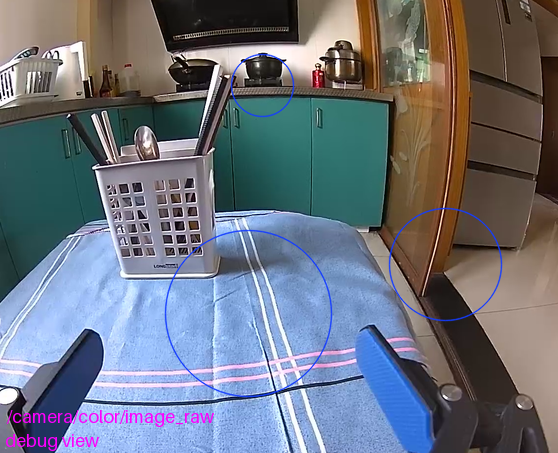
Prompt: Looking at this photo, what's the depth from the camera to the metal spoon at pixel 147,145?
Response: 34.2 centimeters

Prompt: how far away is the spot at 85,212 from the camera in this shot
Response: 93.0 centimeters

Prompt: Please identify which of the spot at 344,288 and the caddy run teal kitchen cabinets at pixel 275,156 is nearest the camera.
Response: the spot at 344,288

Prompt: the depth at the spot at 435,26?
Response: 86.0 centimeters

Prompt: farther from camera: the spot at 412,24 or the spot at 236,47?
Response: the spot at 236,47

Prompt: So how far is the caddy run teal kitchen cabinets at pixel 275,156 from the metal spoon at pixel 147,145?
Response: 127.1 centimeters

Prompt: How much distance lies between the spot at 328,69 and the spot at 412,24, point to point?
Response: 75.3 centimeters

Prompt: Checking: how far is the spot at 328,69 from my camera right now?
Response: 174.4 centimeters

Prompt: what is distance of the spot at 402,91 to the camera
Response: 134.4 centimeters

